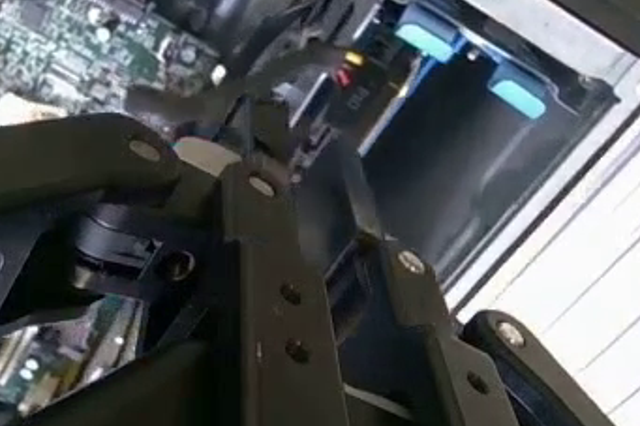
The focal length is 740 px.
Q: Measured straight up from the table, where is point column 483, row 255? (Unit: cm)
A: approximately 16.2 cm
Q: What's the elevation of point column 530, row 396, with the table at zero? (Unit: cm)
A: approximately 27.2 cm
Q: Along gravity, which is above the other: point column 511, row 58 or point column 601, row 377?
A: point column 511, row 58
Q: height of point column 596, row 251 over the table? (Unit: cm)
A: approximately 0.0 cm
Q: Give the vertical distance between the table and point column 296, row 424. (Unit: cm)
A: approximately 29.9 cm
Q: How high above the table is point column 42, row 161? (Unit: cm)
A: approximately 26.9 cm
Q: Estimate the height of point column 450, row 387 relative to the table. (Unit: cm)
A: approximately 28.5 cm
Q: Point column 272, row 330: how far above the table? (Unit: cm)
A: approximately 28.6 cm
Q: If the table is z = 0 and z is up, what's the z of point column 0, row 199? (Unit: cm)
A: approximately 28.0 cm
